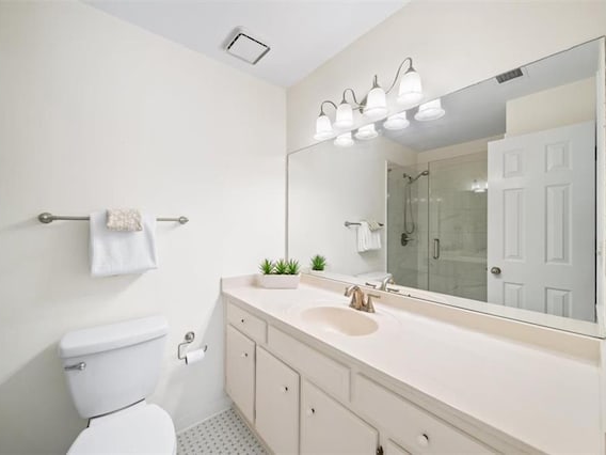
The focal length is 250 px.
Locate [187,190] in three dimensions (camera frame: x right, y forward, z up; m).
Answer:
(-0.73, 1.59, 0.23)

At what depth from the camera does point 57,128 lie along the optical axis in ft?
3.98

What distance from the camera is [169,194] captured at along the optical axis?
153 centimetres

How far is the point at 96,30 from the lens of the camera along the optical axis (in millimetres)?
1313

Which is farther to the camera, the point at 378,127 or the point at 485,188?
the point at 378,127

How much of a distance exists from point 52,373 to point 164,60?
69.8 inches

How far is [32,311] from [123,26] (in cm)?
154

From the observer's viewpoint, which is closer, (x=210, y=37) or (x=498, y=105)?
(x=498, y=105)

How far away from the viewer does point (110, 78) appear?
4.43ft

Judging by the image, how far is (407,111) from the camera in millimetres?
1372

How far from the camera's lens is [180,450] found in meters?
1.41

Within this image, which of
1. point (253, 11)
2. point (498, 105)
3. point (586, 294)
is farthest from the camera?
point (253, 11)

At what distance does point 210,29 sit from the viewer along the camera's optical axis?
57.0 inches

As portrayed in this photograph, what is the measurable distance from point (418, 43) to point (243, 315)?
1.74 metres

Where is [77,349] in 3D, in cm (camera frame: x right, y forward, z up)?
(-98, 109, -53)

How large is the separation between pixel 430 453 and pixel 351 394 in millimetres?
271

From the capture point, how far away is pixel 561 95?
3.08 ft

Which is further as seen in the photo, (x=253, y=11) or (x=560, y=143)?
(x=253, y=11)

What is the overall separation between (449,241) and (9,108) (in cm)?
212

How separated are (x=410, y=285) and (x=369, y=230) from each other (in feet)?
1.38

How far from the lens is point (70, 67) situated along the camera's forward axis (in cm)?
125

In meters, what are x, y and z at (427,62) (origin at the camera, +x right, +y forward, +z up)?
(0.61, 1.25, 0.81)

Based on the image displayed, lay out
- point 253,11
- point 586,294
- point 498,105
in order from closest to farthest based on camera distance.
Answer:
point 586,294, point 498,105, point 253,11
